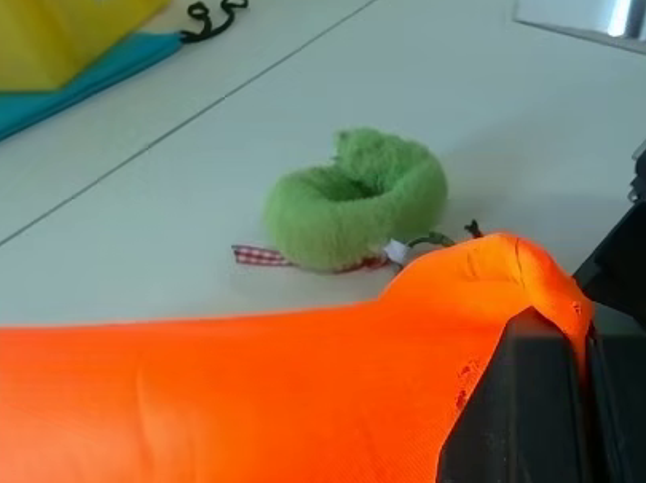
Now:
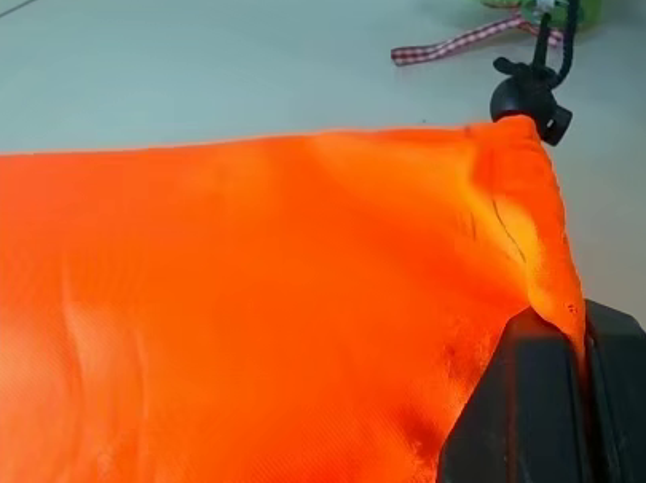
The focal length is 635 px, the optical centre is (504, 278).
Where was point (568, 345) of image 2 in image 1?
on the gripper
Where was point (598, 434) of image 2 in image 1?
on the gripper
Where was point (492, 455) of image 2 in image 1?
on the gripper
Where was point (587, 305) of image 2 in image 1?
on the gripper
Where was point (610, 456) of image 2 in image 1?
on the gripper
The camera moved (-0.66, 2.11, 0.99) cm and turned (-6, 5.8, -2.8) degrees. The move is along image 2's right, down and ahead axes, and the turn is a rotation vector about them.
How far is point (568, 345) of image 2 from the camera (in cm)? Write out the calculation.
Match in image 1: it moves with the camera, so can't triangulate
Depth by eye ≈ 7.8 cm
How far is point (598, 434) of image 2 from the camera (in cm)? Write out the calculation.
Match in image 1: it moves with the camera, so can't triangulate
Depth by eye ≈ 6.7 cm
